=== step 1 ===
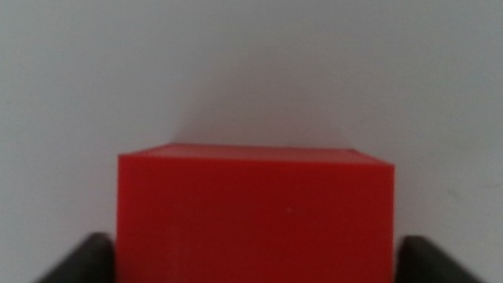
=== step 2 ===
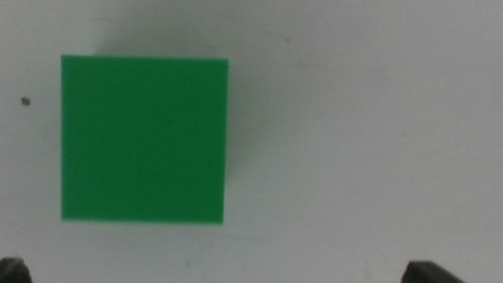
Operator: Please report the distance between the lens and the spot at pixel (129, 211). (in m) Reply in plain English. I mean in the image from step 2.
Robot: The spot at pixel (129, 211) appears at a camera distance of 0.183 meters.
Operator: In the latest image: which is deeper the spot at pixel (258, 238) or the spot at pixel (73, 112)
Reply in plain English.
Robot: For the spot at pixel (258, 238) versus the spot at pixel (73, 112), the deeper object is the spot at pixel (258, 238).
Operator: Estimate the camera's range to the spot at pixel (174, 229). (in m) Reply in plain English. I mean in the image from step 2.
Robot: In camera coordinates, the spot at pixel (174, 229) has a depth of 0.237 meters.
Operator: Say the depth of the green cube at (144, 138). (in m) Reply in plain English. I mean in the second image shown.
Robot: The green cube at (144, 138) lies at roughly 0.180 meters from the camera.
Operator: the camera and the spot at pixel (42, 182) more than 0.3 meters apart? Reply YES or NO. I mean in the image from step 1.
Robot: NO.
